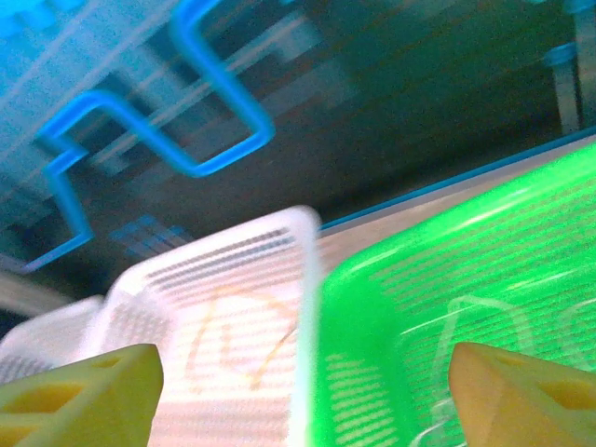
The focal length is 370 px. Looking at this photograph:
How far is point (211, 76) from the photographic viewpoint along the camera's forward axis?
34.6 cm

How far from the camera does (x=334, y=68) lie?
0.33 meters

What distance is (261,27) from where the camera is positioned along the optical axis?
1.008 feet

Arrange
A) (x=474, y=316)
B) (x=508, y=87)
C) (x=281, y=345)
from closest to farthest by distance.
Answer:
1. (x=474, y=316)
2. (x=508, y=87)
3. (x=281, y=345)

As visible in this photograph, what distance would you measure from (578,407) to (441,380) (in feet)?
0.85

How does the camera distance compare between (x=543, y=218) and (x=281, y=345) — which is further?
(x=281, y=345)

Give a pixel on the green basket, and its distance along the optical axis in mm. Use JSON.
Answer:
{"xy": [447, 307], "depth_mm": 322}

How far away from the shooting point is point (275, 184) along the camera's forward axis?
1.502ft

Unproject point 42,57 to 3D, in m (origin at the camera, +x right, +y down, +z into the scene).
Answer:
(-0.242, -0.160, 0.340)

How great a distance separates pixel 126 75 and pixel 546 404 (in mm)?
399

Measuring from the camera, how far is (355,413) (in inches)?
10.85

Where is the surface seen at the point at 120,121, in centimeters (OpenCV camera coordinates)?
(-19.5, -11.5, 39.5)

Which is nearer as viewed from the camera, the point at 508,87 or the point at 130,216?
the point at 508,87

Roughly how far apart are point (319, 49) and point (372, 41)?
1.81 inches

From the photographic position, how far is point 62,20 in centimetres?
31.2

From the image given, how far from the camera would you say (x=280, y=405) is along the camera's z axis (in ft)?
1.24

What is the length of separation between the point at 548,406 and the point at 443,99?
341 mm

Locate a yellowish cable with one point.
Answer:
(274, 353)

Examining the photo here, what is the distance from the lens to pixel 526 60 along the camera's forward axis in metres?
0.32

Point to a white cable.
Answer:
(480, 303)
